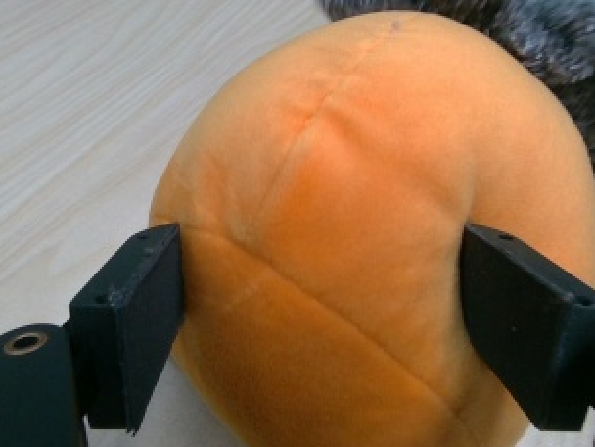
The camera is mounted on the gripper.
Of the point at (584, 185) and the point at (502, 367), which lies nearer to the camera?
The point at (502, 367).
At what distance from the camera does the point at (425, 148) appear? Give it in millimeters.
~86 mm.
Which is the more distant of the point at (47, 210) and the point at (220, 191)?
The point at (47, 210).
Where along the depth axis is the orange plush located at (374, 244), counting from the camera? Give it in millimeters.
~83 mm.
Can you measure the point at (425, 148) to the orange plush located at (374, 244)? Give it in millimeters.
~22 mm.
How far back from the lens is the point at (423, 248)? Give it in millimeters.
~85 mm.
